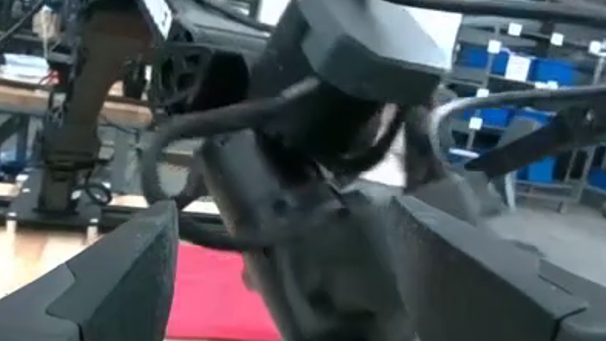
<question>How far is point (395, 108) located from point (293, 40)? In millimeters, please. A rough figure will do. Number only.</question>
<answer>48</answer>
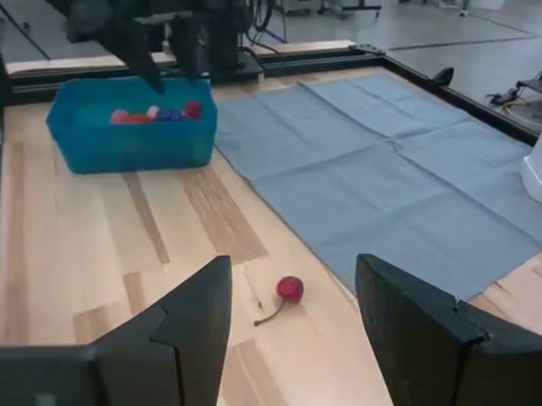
<question>How far is point (410, 99) located from point (317, 58)? In millimeters, please. A rough figure will do. Number only.</question>
<answer>225</answer>
